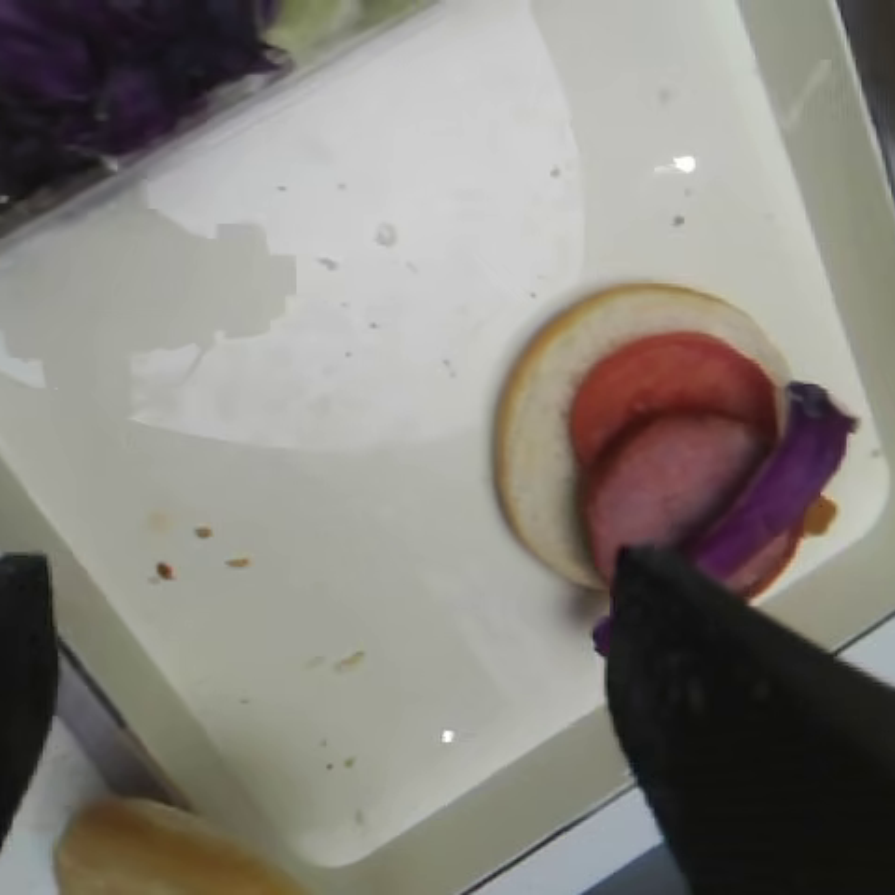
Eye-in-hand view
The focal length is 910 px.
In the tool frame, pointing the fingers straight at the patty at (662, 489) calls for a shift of 9.1 centimetres right and 4.2 centimetres down.
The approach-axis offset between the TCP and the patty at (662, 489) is 12.0 centimetres.
